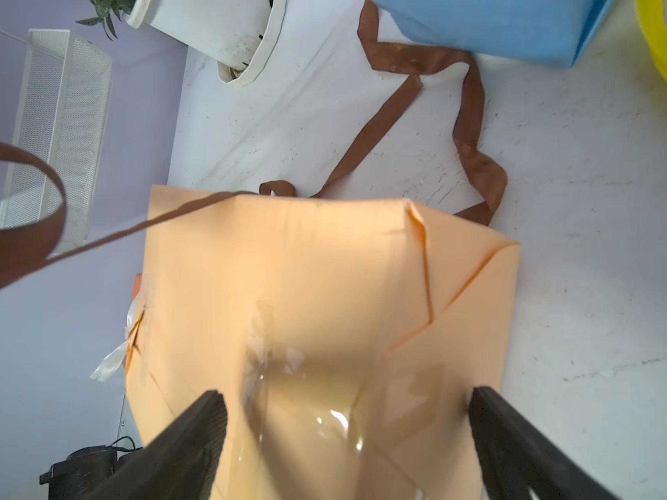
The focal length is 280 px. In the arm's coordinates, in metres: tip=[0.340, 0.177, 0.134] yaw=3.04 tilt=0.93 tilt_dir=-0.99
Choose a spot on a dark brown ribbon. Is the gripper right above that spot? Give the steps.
Dark brown ribbon: at (382, 125)
Going straight down, the gripper lands at: (463, 358)
Error right in the picture ~ -0.053 m
Error up in the picture ~ 0.177 m
Picture right, in the arm's axes = (cos(yaw), sin(yaw)) = (cos(3.04), sin(3.04)) = (-0.995, 0.101)
Picture up, in the arm's axes = (-sin(yaw), cos(yaw)) = (-0.101, -0.995)
Move = error right * picture right + error up * picture up = -0.053 * (-0.995, 0.101) + 0.177 * (-0.101, -0.995) = (0.035, -0.181) m
New position = tip + move = (0.340, 0.177) + (0.035, -0.181) = (0.375, -0.004) m
Distance to move = sqrt(0.035**2 + (-0.181)**2) = 0.184 m
Lined up (within 0.02 m)? 0.184 >= 0.02, so no
